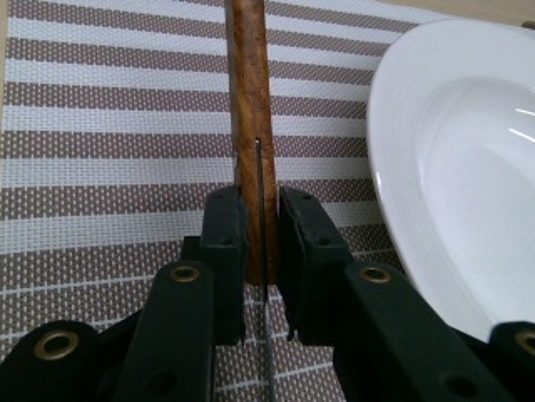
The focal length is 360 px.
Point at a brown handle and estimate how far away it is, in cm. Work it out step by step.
Pixel: (251, 136)
Edges: (232, 143), (270, 140)
Span in the image = √((270 − 232)² + (143 − 140)²) = 38 px
True span ≈ 1.0 cm
Distance = focal length × true span / span in the image = 360 × 1.0 / 38 = 9.5 cm
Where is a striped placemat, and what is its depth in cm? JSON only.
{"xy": [117, 143], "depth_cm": 13.9}
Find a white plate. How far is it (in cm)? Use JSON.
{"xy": [475, 121], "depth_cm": 18.8}
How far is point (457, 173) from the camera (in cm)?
17.6
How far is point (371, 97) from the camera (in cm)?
13.8
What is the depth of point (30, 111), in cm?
13.5
